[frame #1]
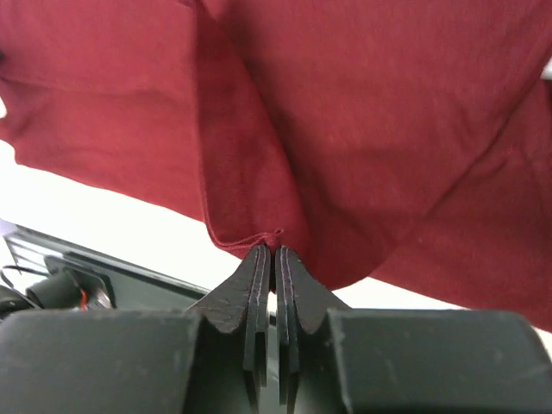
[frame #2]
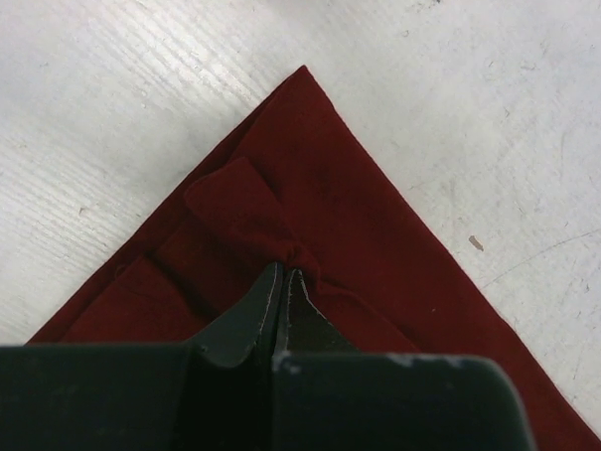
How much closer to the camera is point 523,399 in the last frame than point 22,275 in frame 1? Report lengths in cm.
45.8
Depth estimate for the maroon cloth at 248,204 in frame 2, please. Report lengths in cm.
17.6
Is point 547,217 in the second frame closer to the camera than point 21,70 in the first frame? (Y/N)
Y
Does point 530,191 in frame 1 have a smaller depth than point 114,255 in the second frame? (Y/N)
Y
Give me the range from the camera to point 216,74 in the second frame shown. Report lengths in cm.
16.6
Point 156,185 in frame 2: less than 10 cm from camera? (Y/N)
N
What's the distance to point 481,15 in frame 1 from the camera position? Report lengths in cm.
14.1
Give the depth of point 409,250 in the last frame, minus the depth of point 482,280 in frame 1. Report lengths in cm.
3.4
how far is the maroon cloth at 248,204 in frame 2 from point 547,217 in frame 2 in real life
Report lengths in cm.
17.1
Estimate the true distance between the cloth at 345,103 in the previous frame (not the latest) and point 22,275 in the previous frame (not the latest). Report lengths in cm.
79.2
